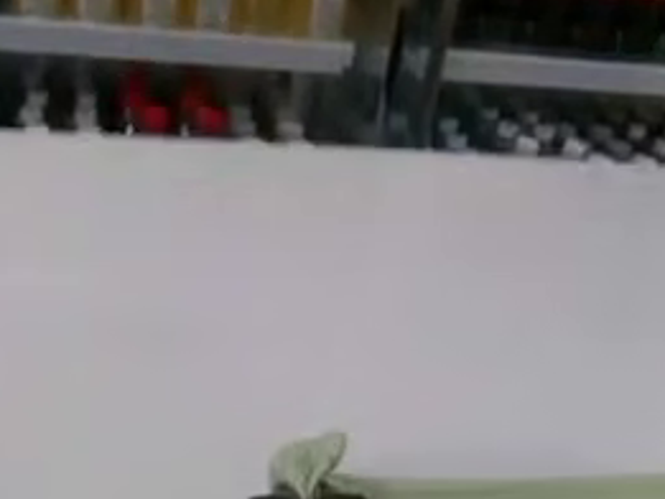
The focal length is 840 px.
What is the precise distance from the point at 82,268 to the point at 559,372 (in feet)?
0.78

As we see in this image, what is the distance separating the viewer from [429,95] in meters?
1.06

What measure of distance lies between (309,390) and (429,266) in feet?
0.47

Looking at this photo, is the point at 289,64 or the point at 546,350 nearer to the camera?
the point at 546,350

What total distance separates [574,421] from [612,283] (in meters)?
0.14

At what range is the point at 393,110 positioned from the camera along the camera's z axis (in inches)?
42.63

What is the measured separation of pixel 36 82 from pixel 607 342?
0.99 m

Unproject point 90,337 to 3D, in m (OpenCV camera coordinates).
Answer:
(-0.108, 0.039, 0.363)

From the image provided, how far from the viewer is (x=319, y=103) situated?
4.087 ft

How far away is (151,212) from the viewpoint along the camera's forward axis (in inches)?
18.68

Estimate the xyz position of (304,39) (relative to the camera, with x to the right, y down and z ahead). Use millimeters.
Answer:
(-40, -269, 1104)

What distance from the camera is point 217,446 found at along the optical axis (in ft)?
1.05

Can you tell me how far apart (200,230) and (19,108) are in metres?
0.78

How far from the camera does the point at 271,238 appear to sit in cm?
47.4

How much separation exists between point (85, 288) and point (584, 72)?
99.2 cm

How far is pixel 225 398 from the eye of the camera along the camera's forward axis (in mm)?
345

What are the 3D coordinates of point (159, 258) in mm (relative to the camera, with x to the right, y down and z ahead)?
(-91, 5, 432)

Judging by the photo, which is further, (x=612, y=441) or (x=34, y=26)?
(x=34, y=26)

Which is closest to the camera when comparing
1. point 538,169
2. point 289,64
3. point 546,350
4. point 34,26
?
point 546,350

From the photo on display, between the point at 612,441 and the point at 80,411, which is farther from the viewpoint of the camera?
the point at 612,441

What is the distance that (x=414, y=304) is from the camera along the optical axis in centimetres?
44.0

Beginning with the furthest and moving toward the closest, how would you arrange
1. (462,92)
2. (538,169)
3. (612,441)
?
1. (462,92)
2. (538,169)
3. (612,441)

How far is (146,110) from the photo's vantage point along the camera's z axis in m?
1.10
